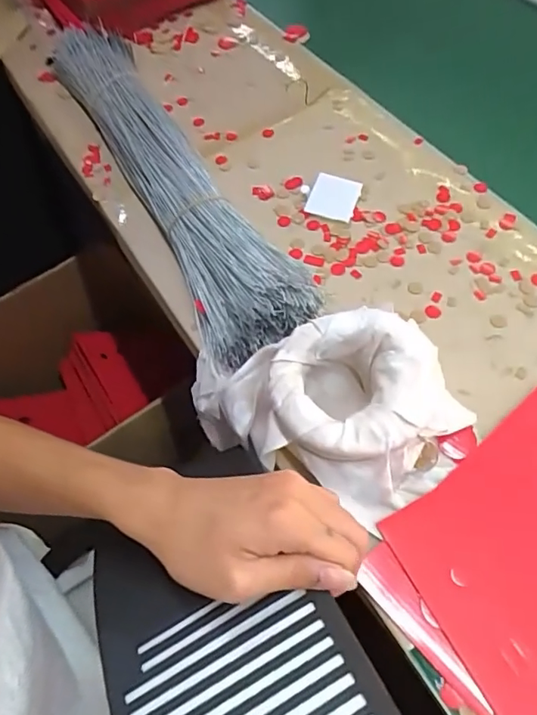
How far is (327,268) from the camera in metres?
0.50

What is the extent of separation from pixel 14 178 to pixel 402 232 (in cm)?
71.3

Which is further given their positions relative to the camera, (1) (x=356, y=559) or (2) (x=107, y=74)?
(2) (x=107, y=74)

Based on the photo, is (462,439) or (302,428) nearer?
(302,428)

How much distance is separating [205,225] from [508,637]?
39.4cm

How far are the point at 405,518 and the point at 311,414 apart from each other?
0.10m

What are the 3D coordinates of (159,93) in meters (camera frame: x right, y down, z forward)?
(-0.143, -0.346, 0.687)

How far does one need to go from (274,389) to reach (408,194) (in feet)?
0.95

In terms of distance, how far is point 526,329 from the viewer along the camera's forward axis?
0.45 metres

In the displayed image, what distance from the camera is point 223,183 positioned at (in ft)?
1.90

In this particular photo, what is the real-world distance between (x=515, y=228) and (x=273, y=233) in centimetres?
23.6

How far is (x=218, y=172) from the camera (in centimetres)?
58.3

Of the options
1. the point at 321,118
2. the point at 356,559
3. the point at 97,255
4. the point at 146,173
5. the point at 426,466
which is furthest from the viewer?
the point at 97,255

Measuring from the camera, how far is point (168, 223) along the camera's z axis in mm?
506

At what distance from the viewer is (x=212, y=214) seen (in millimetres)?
485

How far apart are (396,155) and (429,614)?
475 millimetres

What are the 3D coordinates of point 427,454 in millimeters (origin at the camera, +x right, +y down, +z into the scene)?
(121, 74, 399)

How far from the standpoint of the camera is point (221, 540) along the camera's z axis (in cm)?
27.1

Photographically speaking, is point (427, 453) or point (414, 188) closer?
point (427, 453)

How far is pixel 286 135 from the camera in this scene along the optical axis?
61.3cm

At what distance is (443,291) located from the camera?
478 millimetres

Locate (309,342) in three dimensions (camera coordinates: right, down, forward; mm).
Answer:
(31, -12, 395)

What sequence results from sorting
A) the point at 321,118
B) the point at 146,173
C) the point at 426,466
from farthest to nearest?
the point at 321,118, the point at 146,173, the point at 426,466
